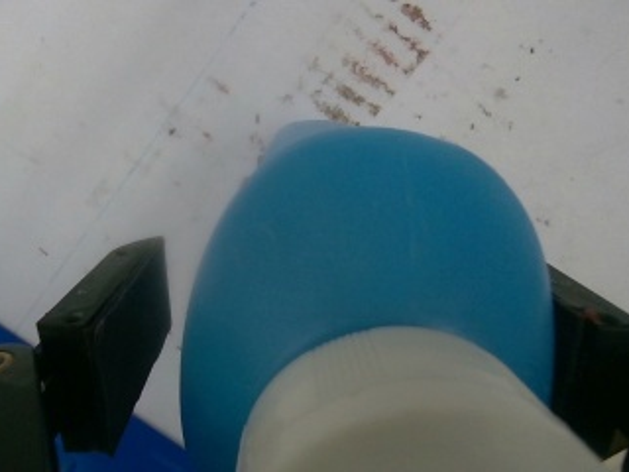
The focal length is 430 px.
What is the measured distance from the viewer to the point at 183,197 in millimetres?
213

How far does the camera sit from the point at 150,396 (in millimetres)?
236

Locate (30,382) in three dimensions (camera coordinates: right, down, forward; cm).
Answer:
(-4.1, 2.1, 5.7)

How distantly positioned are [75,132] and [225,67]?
3.19 inches

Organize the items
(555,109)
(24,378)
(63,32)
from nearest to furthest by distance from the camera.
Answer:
1. (24,378)
2. (63,32)
3. (555,109)

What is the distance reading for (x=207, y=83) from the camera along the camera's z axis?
7.98 inches

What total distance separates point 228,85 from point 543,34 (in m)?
0.15

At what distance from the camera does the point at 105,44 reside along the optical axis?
19.4 cm

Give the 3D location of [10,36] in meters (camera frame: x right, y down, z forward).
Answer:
(-0.145, -0.095, 0.189)

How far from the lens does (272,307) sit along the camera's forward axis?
0.06 meters

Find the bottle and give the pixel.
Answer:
(368,256)

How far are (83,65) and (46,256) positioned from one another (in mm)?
100

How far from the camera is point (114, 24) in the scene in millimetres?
192

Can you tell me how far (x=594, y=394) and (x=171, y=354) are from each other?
0.673 ft

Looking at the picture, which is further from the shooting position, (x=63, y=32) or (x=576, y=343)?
(x=63, y=32)

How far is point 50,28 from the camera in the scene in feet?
0.62

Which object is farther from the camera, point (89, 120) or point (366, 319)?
point (89, 120)

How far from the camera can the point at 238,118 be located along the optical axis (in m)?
0.21
